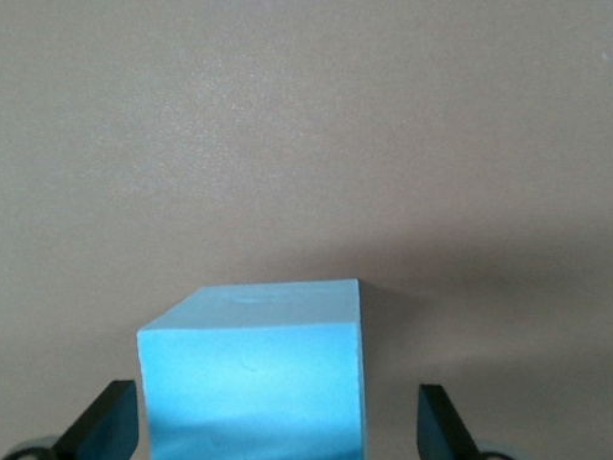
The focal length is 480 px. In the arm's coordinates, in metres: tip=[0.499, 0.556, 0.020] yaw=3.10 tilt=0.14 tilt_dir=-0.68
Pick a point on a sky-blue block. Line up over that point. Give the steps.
Sky-blue block: pixel (251, 366)
Going straight down, the gripper lands at: (281, 393)
Offset right in the image ≈ -0.001 m
Offset up in the image ≈ 0.024 m
Image right, in the arm's axes = (cos(yaw), sin(yaw)) = (cos(3.10), sin(3.10)) = (-0.999, 0.042)
Image up, in the arm's axes = (-sin(yaw), cos(yaw)) = (-0.042, -0.999)
Move = offset right · image right + offset up · image up = -0.001 · (-0.999, 0.042) + 0.024 · (-0.042, -0.999) = (0.000, -0.024) m
Target = tip + move = (0.499, 0.556) + (0.000, -0.024) = (0.499, 0.532) m
Distance to move = √(0.000² + (-0.024)²) = 0.024 m
Lined up already (within 0.02 m)? 0.024 ≥ 0.02, so no
